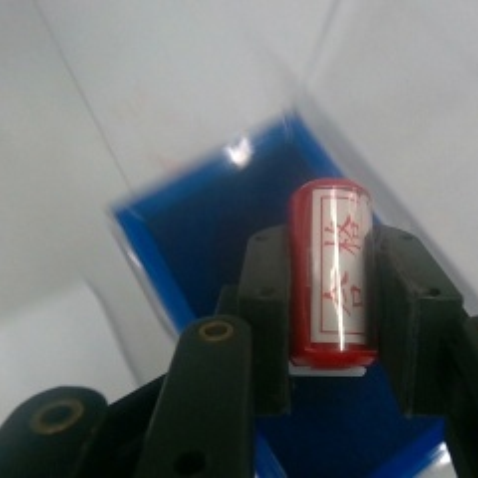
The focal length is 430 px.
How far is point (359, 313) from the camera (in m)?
0.090
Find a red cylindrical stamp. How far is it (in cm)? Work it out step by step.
Position in the image: (331, 341)
Edges: (330, 180), (333, 367)
Size in pixels = √((333 - 330)² + (367 - 180)²) = 187 px
Physical size ≈ 4.1 cm
Depth = focal length · physical size / size in pixels = 430 · 4.1 / 187 = 9.4 cm
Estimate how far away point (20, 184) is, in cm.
18.5
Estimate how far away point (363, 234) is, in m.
0.096
